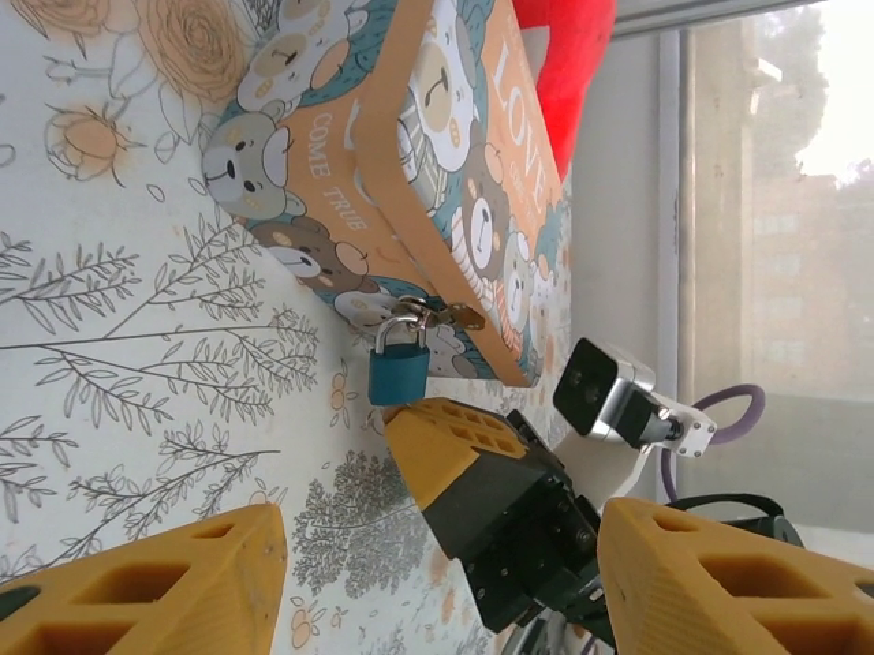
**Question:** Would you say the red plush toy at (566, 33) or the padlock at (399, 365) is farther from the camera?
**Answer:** red plush toy

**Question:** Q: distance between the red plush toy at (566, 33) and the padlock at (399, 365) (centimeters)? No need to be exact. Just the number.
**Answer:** 22

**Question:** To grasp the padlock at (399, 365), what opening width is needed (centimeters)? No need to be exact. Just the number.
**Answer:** 2

